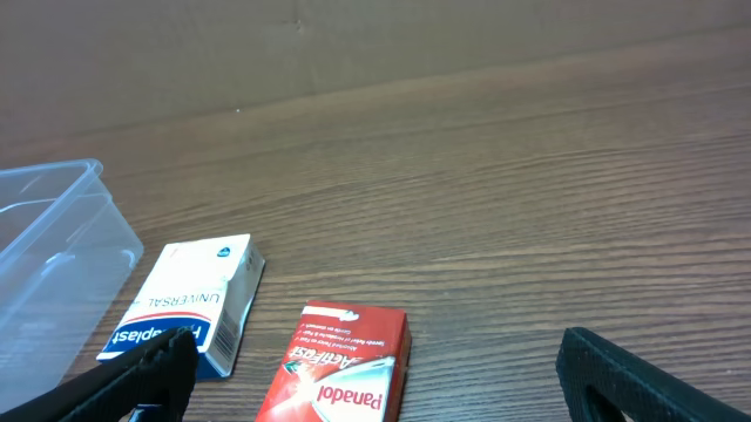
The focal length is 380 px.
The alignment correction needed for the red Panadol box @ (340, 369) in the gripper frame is 0.018 m to the left and 0.097 m down.
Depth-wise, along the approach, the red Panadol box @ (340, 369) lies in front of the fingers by 0.082 m.
